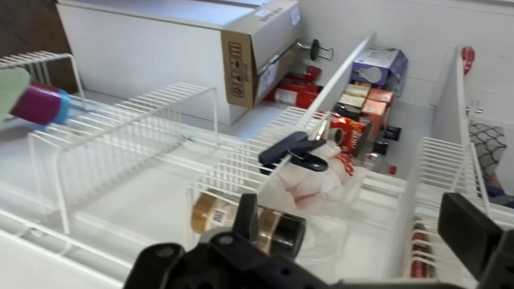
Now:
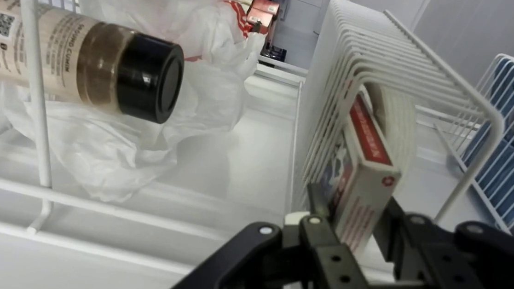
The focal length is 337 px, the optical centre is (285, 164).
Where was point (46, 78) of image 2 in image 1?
hidden
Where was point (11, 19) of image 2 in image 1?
[223, 213]
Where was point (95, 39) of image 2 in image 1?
[261, 221]
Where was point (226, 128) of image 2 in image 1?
[334, 255]
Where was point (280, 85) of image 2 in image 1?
[383, 196]
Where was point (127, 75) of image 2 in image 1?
[276, 239]
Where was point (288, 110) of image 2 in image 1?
[389, 222]
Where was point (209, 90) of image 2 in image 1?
[323, 229]
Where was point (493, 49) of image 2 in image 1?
out of view
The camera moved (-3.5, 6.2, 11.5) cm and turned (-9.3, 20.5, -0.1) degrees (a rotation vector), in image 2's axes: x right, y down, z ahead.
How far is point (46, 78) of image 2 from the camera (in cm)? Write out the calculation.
Match in image 1: hidden, so can't triangulate
Estimated depth ≈ 16.1 cm
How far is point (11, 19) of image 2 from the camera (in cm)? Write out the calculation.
Match in image 1: (223, 213)
Lens distortion: small
Corrected for the turn = (223, 213) rotated by (9.3, -20.5, 0.1) degrees = (84, 160)
Disparity in y = 160 − 19 = 141 px
Pixels from centre = 160 − 164 = -4 px
Depth = (focal length × move down − pixels from centre × move ahead) ÷ disparity = (337 × 6.2 − (-4) × 11.5) ÷ 141 = (2089.4 − (-46)) ÷ 141 = 2135.4 ÷ 141 = 15.1 cm
